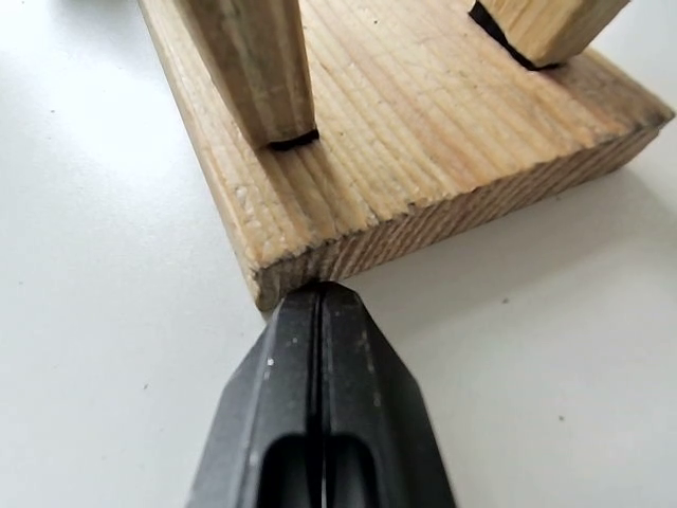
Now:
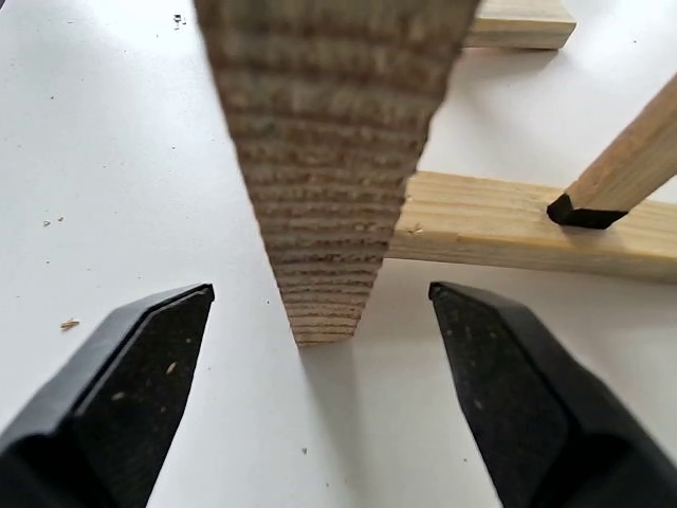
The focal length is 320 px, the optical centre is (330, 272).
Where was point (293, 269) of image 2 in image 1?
moved
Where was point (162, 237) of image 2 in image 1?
[60, 221]
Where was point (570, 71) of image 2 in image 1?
out of view
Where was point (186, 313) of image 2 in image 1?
on the gripper
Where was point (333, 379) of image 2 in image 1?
hidden
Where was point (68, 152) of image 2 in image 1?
out of view
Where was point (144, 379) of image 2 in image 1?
on the gripper
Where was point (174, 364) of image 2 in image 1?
on the gripper
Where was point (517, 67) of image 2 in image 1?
out of view
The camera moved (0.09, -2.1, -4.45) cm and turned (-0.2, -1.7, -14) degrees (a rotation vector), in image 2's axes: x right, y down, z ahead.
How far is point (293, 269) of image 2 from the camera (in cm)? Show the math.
Match in image 1: it moved, so can't triangulate
Depth by eye ≈ 7.8 cm
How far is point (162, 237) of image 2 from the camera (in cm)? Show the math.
Match in image 1: (60, 221)
Lens distortion: small
Corrected for the turn = (60, 221) rotated by (0.2, 1.7, 14) degrees = (95, 160)
Disparity in y = 160 - 237 = -77 px
Pixels from centre = 160 - 272 = -112 px
Depth = (focal length × move down - pixels from centre × move ahead) / disparity = (320 × (-2.1) - (-112) × (-4.45)) / (-77) = (-672 - 498.4) / (-77) = -1170.4 / (-77) = 15.2 cm
